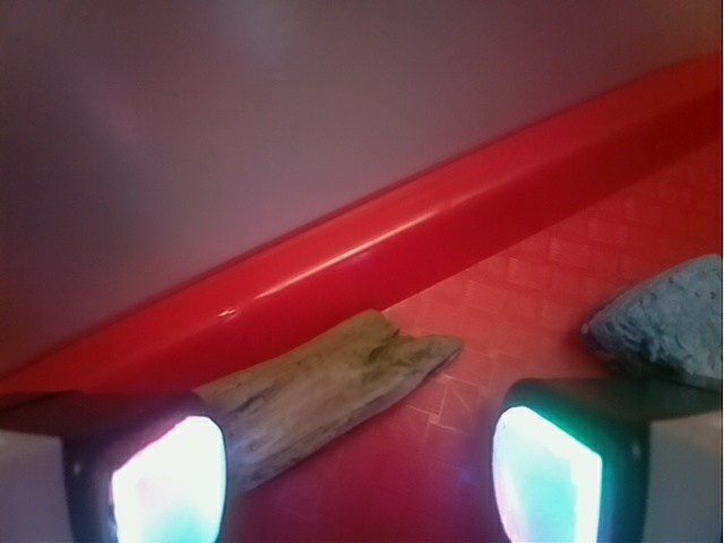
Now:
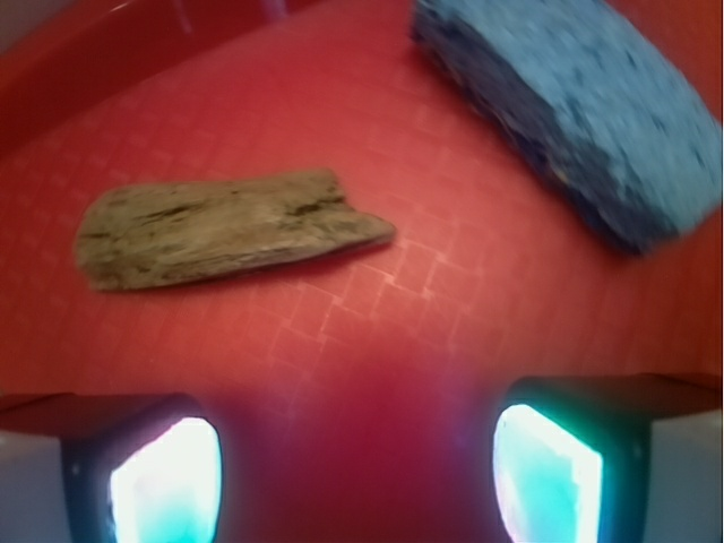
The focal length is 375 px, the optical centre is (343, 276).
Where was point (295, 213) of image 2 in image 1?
moved
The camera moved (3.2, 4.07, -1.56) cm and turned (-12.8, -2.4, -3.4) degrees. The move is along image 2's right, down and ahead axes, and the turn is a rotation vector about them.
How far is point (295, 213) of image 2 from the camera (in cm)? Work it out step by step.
Same point in image 1: it moved, so can't triangulate
Estimated depth ≈ 7.7 cm
